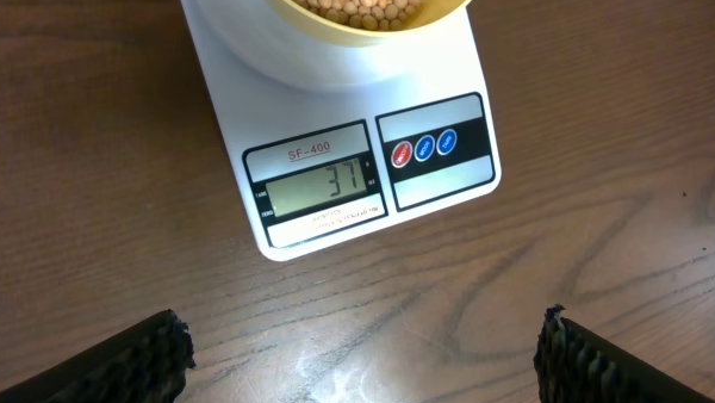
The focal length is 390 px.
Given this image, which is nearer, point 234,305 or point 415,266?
point 234,305

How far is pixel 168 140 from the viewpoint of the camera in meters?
0.207

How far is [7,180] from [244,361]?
149 millimetres

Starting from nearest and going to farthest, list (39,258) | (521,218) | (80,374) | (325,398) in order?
(80,374), (39,258), (325,398), (521,218)

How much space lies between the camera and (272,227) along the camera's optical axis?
20.4cm

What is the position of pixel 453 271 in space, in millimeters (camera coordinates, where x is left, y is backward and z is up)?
(-62, -247, -45)

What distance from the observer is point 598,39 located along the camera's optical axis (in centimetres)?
27.3

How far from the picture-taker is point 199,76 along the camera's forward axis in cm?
21.1

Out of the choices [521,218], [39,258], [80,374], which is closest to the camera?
[80,374]

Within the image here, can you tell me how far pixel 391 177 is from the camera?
0.716 feet

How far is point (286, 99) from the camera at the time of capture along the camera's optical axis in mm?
199

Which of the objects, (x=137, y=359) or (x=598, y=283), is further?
(x=598, y=283)

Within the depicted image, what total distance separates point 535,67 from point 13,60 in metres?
0.298

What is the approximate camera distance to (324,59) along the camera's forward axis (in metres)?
0.185

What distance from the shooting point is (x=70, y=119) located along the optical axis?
7.75 inches

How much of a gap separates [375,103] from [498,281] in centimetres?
14.3

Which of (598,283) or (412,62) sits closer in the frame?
(412,62)

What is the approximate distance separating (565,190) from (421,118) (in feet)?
0.413

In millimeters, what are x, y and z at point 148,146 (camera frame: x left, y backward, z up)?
(110, -205, 29)

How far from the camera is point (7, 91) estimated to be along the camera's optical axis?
0.191m

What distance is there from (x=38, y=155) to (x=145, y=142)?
0.049m

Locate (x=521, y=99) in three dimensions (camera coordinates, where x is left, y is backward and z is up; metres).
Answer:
(-0.111, -0.258, 0.069)

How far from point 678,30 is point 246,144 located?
1.101 ft
